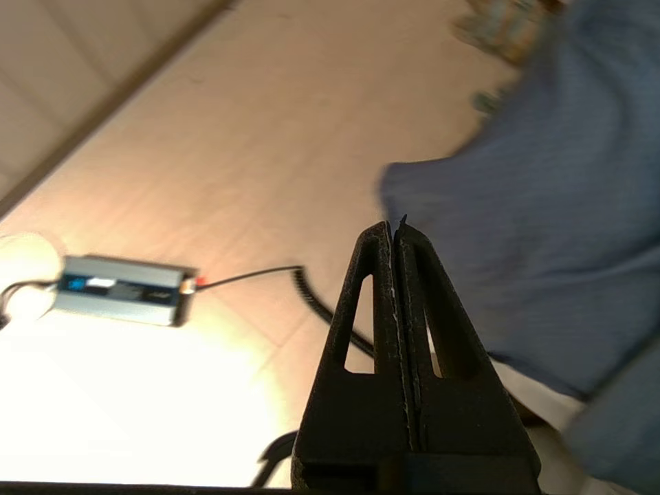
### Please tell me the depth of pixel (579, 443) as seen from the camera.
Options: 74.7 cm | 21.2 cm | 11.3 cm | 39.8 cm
39.8 cm

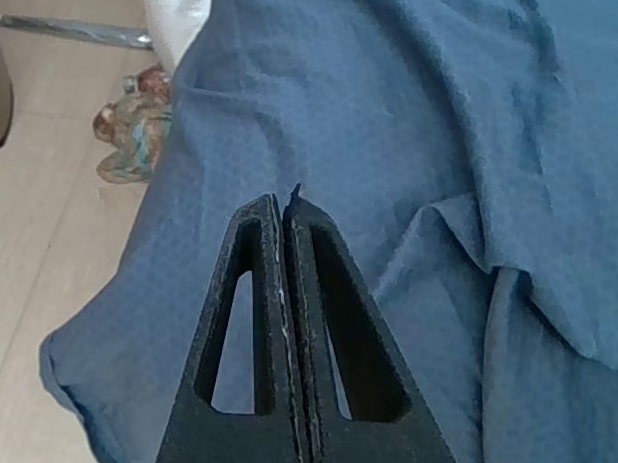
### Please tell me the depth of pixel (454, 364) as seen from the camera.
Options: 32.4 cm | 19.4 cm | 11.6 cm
32.4 cm

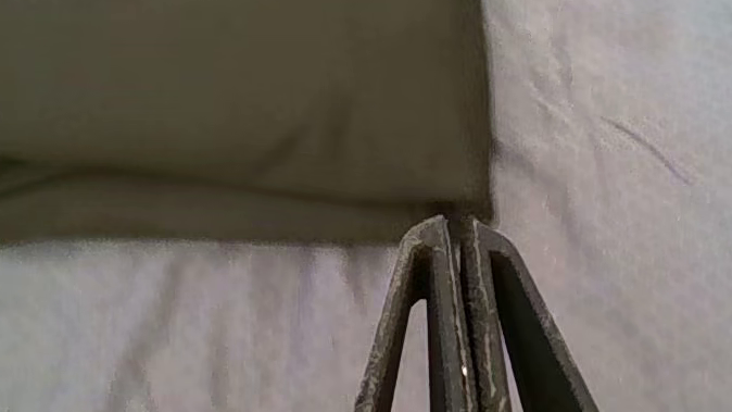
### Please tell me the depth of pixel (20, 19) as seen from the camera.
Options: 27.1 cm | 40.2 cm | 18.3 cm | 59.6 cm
27.1 cm

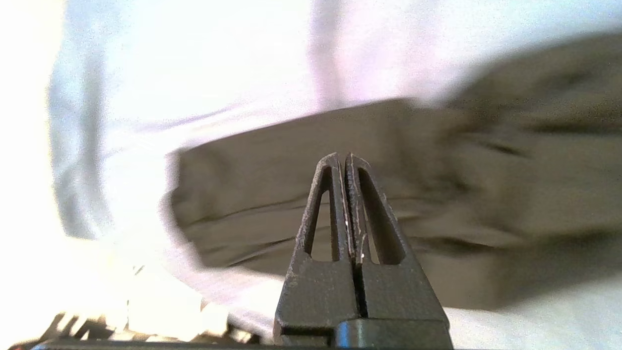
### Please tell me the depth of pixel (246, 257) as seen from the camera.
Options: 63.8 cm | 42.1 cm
42.1 cm

